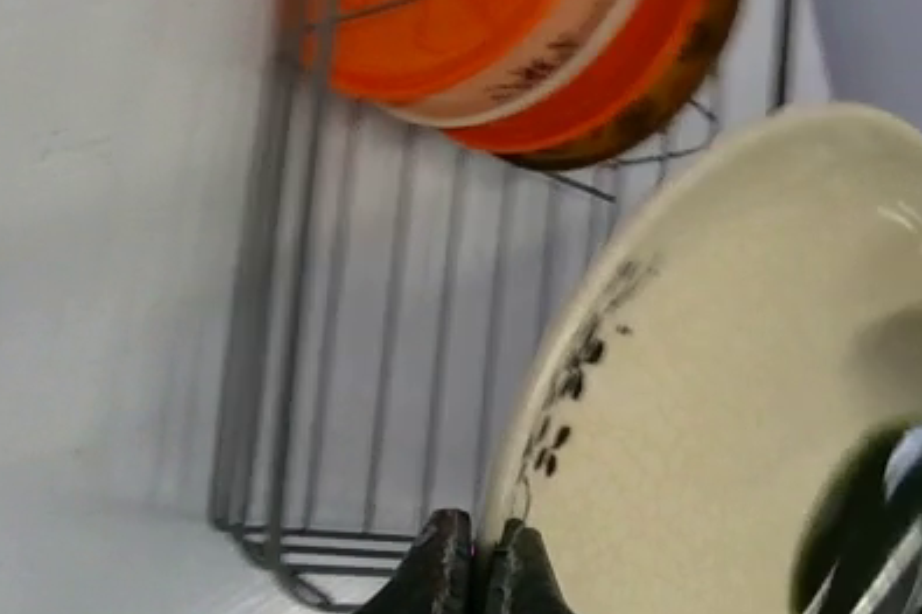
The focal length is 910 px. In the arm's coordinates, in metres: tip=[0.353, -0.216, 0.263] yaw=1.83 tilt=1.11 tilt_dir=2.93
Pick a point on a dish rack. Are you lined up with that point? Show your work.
Dish rack: pixel (411, 264)
Where the gripper would land if lowered straight down: (69, 505)
Offset right in the picture ≈ 0.145 m
Offset up in the picture ≈ 0.110 m
Picture right, in the arm's axes = (cos(yaw), sin(yaw)) = (cos(1.83), sin(1.83)) = (-0.256, 0.967)
Picture up, in the arm's axes = (-sin(yaw), cos(yaw)) = (-0.967, -0.256)
Move = offset right × picture right + offset up × picture up = 0.145 × (-0.256, 0.967) + 0.110 × (-0.967, -0.256) = (-0.143, 0.112) m
Goal = tip + move = (0.353, -0.216) + (-0.143, 0.112) = (0.210, -0.104) m
Length of the move = √((-0.143)² + 0.112²) = 0.182 m
Lined up (within 0.02 m)? 0.182 ≥ 0.02, so no
